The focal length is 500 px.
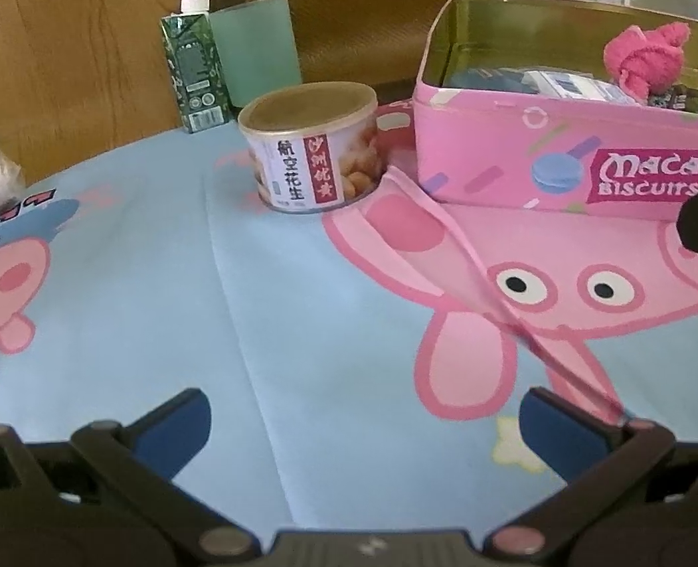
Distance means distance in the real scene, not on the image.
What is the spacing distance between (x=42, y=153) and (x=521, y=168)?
1.608 feet

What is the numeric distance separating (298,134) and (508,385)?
0.168m

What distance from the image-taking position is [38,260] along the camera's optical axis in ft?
0.992

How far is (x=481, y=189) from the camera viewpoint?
0.878 ft

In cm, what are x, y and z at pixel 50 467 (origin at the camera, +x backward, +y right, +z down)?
(-7.8, -5.8, 3.5)

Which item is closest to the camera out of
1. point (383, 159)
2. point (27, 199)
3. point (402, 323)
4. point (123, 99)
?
point (402, 323)

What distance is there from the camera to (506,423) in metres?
0.173

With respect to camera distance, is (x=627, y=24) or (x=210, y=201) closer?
(x=210, y=201)

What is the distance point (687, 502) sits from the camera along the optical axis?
0.189ft

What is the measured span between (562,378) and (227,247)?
190 mm

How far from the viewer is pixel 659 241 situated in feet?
0.763

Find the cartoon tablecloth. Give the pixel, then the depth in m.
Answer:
(227, 300), 0.242 m

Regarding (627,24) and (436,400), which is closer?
(436,400)

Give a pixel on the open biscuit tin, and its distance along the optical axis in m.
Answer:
(625,167), 0.231 m

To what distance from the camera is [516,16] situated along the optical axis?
1.456 ft

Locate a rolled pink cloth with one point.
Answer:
[647, 59]

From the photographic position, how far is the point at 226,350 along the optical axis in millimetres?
218

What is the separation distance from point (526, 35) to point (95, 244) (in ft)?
1.499

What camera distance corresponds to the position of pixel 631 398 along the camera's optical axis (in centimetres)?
16.9

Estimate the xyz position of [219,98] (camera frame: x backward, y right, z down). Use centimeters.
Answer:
(-44.5, -12.7, -17.8)
